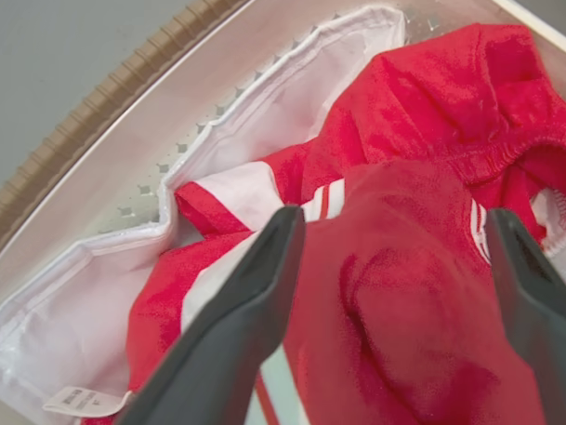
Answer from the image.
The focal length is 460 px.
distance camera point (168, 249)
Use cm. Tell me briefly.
Relative to the camera, point (168, 249) sits at a depth of 22.9 cm.
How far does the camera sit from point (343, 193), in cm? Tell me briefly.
Point (343, 193) appears at a camera distance of 17.4 cm.
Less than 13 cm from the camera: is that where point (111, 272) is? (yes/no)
no
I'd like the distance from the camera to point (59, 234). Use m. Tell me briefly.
Point (59, 234) is at a depth of 0.195 m.
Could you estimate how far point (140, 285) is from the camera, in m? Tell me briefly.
Along the camera's viewing axis, point (140, 285) is 0.227 m out.
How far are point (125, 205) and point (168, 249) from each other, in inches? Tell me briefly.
Point (125, 205) and point (168, 249) sit about 1.2 in from each other.
